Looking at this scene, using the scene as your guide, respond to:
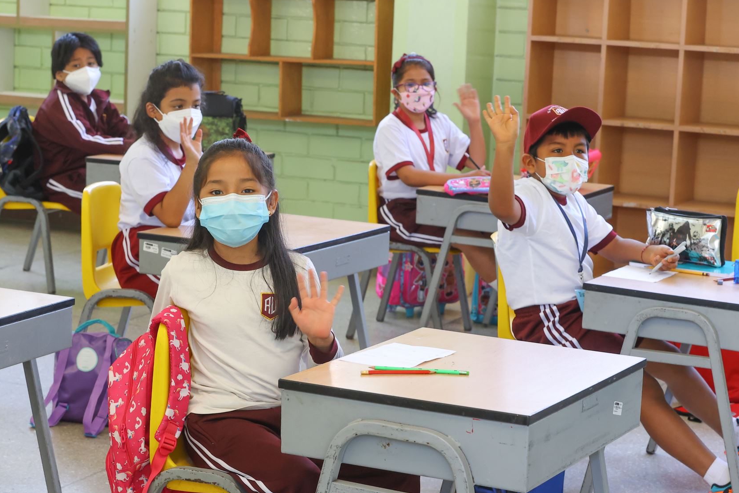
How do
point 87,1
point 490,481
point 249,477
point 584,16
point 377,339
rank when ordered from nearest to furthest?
point 490,481 < point 249,477 < point 377,339 < point 584,16 < point 87,1

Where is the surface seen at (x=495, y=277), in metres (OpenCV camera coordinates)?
(0.48, 0.12, 4.02)

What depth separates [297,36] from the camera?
21.1 feet

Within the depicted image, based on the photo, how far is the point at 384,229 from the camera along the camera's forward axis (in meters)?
3.69

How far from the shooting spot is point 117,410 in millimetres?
2078

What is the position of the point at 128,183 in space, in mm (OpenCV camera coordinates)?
(-823, -216, 3589)

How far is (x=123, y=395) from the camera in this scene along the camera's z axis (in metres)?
2.09

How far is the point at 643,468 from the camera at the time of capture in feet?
10.7

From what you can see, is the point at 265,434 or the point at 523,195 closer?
the point at 265,434

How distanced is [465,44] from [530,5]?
1.35ft

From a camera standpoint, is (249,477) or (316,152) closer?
(249,477)

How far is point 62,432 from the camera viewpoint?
3.41 metres

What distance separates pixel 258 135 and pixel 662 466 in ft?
12.9

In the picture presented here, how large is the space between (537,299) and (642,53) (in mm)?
2850

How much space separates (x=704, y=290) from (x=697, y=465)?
497mm

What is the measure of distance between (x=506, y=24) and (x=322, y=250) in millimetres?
2929

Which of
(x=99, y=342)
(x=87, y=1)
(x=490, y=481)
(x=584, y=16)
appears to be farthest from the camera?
(x=87, y=1)

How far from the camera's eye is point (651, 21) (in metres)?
5.41

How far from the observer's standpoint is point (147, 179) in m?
3.56

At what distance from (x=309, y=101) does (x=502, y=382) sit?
4.79m

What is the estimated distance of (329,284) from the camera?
5126 millimetres

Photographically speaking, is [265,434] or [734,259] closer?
[265,434]

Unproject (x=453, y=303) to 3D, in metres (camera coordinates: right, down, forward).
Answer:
(0.43, 0.29, 5.40)
